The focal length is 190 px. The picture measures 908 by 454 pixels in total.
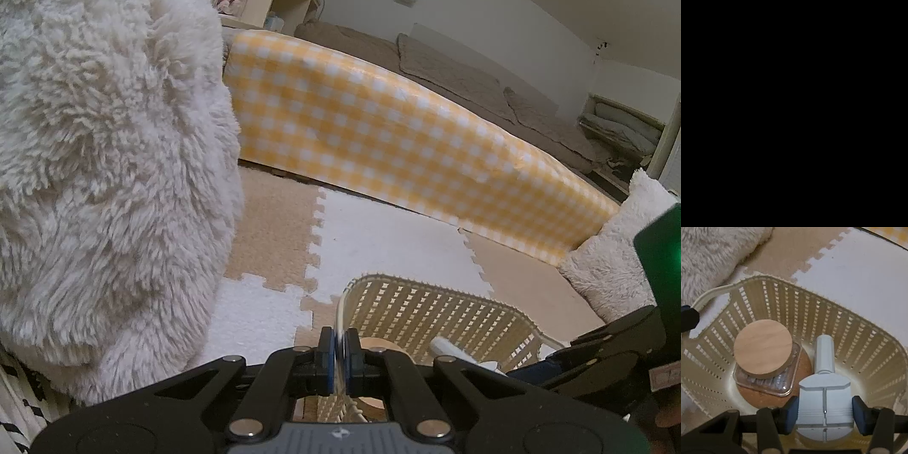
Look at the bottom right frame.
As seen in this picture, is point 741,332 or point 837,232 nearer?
point 741,332

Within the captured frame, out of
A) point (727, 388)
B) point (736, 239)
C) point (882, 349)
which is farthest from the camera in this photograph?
point (736, 239)

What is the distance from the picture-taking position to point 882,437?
5.8 cm

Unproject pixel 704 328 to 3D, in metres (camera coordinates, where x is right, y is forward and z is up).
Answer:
(-0.091, 0.172, 0.013)

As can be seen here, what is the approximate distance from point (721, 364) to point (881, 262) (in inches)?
13.81

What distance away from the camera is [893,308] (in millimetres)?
276

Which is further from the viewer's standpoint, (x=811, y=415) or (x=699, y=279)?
(x=699, y=279)

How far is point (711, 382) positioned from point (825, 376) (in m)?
0.137

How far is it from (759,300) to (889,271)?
10.72 inches

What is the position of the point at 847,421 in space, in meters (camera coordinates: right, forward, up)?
(0.036, 0.116, -0.057)

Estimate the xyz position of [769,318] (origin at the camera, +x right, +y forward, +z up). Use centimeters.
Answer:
(-3.0, 21.7, 2.5)

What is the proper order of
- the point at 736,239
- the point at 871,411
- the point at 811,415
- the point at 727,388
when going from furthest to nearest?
the point at 736,239, the point at 727,388, the point at 811,415, the point at 871,411

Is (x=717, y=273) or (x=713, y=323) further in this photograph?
(x=717, y=273)

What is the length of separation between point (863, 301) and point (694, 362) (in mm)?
257

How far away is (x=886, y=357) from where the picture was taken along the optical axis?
16.0 centimetres

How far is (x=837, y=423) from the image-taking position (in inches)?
4.64

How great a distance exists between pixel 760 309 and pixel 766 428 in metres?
0.169

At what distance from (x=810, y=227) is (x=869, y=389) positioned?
0.395 meters

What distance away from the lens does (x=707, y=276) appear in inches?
9.64

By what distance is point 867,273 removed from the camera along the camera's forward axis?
0.316 metres

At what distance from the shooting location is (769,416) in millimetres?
84

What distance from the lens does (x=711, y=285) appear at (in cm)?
25.9

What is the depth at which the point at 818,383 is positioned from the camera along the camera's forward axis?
13.8cm
